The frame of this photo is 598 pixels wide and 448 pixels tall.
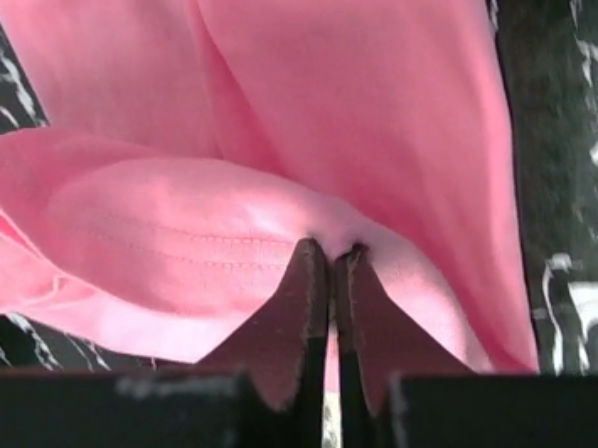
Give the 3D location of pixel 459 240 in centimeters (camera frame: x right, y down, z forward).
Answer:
(5.9, 0.6, 24.1)

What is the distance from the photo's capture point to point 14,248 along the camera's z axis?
23.2 centimetres

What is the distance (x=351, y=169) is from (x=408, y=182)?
0.022 meters

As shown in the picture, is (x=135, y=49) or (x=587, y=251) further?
(x=135, y=49)

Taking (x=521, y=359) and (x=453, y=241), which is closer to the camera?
(x=453, y=241)

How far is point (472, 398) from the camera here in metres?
0.034

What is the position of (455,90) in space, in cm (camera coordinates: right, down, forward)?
(5.2, -4.4, 21.2)

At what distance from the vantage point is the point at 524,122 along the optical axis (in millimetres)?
217

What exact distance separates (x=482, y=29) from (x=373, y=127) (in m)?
0.051

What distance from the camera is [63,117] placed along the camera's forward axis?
1.035 feet

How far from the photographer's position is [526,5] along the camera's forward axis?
0.641 ft

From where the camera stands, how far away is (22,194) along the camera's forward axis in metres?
0.194

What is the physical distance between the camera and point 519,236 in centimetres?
24.3

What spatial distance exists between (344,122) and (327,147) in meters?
0.013

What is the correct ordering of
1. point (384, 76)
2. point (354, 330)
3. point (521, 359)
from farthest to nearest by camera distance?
point (521, 359) → point (384, 76) → point (354, 330)

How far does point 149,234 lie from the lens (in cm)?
18.8

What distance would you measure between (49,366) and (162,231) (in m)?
0.330

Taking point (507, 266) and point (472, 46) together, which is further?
point (507, 266)

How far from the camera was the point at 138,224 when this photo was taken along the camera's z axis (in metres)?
0.189

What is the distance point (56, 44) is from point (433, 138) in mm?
175

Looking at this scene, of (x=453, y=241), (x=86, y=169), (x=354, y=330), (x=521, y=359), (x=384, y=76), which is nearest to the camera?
(x=354, y=330)

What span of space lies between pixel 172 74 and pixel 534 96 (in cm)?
14.1

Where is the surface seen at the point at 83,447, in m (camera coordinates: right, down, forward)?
(-0.010, 0.011, 0.034)
